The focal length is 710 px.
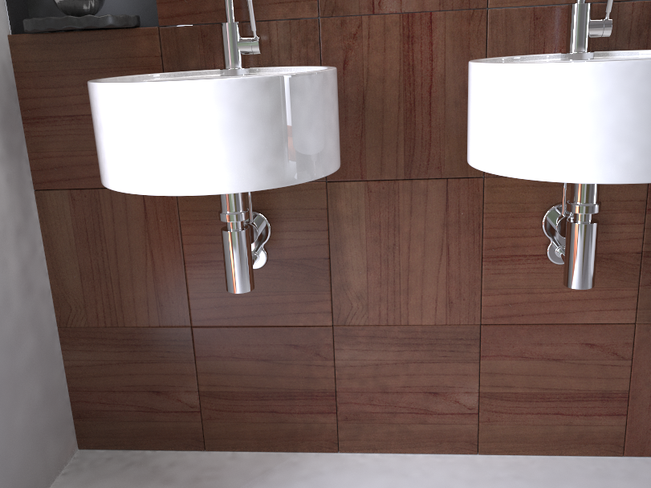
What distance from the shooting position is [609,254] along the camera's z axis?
1.45 m

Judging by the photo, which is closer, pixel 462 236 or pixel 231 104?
pixel 231 104

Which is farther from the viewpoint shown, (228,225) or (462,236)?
(462,236)

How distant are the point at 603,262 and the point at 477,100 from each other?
528mm

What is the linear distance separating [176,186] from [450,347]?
0.75m

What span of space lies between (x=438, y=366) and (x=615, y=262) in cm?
42

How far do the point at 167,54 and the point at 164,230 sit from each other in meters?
0.36

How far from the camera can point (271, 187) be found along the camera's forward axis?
1.08 m

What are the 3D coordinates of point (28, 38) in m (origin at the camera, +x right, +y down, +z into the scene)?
(-0.60, -0.41, 1.43)

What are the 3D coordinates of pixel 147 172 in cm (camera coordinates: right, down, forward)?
(-27, -11, 107)

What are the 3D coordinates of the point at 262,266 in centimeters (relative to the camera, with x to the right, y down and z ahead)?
(-13, 5, 151)

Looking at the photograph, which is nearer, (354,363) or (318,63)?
(318,63)

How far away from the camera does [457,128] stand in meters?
1.40

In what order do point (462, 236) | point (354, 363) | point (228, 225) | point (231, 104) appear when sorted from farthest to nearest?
point (354, 363) → point (462, 236) → point (228, 225) → point (231, 104)

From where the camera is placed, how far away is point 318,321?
1543 millimetres

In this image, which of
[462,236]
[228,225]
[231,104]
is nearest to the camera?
[231,104]

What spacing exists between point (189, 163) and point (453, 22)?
0.61 meters

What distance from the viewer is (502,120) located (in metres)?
1.08

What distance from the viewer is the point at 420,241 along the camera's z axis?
1.48m

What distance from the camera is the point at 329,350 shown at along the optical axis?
1.56 metres

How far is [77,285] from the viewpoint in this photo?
1.57 metres

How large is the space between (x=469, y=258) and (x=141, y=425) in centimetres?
85

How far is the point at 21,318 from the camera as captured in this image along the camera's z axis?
4.77 feet
